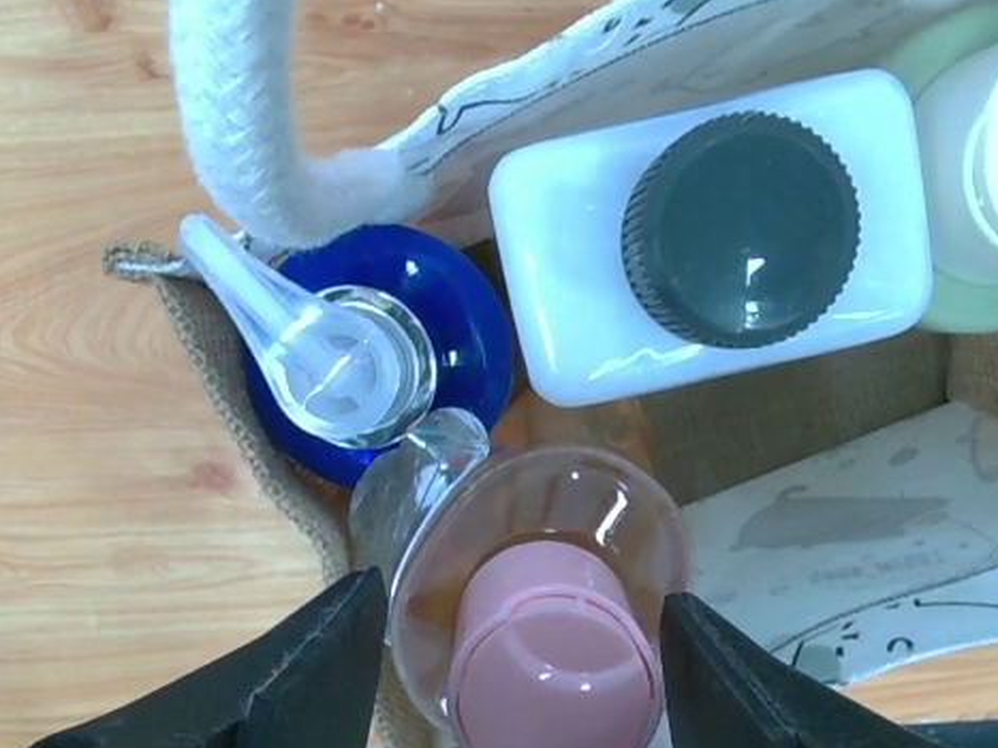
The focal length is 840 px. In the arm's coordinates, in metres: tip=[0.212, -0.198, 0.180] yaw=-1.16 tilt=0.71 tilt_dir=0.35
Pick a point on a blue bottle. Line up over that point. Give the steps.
Blue bottle: pixel (375, 328)
Spot straight below the gripper: (519, 605)
Gap right in the image ≈ -0.024 m
Gap up in the image ≈ 0.048 m
Image right, in the arm's axes = (cos(yaw), sin(yaw)) = (cos(-1.16), sin(-1.16)) = (0.399, -0.917)
Image up, in the arm's axes = (-sin(yaw), cos(yaw)) = (0.917, 0.399)
Move = gap right × image right + gap up × image up = -0.024 × (0.399, -0.917) + 0.048 × (0.917, 0.399) = (0.034, 0.041) m
Goal = tip + move = (0.212, -0.198) + (0.034, 0.041) = (0.246, -0.157) m
Distance to move = √(0.034² + 0.041²) = 0.053 m
Already lined up (within 0.02 m)? 0.053 ≥ 0.02, so no
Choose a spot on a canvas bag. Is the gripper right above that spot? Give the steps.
Canvas bag: pixel (868, 477)
Spot straight below the gripper: (519, 605)
Gap right in the image ≈ 0.118 m
Gap up in the image ≈ 0.008 m
Image right, in the arm's axes = (cos(yaw), sin(yaw)) = (cos(-1.16), sin(-1.16)) = (0.399, -0.917)
Image up, in the arm's axes = (-sin(yaw), cos(yaw)) = (0.917, 0.399)
Move = gap right × image right + gap up × image up = 0.118 × (0.399, -0.917) + 0.008 × (0.917, 0.399) = (0.054, -0.105) m
Goal = tip + move = (0.212, -0.198) + (0.054, -0.105) = (0.266, -0.303) m
Distance to move = √(0.054² + (-0.105)²) = 0.118 m
Lined up (within 0.02 m)? 0.118 ≥ 0.02, so no
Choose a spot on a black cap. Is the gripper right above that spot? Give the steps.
Black cap: pixel (740, 216)
Spot straight below the gripper: (519, 605)
Gap right in the image ≈ 0.032 m
Gap up in the image ≈ 0.065 m
Image right, in the arm's axes = (cos(yaw), sin(yaw)) = (cos(-1.16), sin(-1.16)) = (0.399, -0.917)
Image up, in the arm's axes = (-sin(yaw), cos(yaw)) = (0.917, 0.399)
Move = gap right × image right + gap up × image up = 0.032 × (0.399, -0.917) + 0.065 × (0.917, 0.399) = (0.072, -0.003) m
Goal = tip + move = (0.212, -0.198) + (0.072, -0.003) = (0.284, -0.201) m
Distance to move = √(0.072² + (-0.003)²) = 0.072 m
Lined up (within 0.02 m)? 0.072 ≥ 0.02, so no
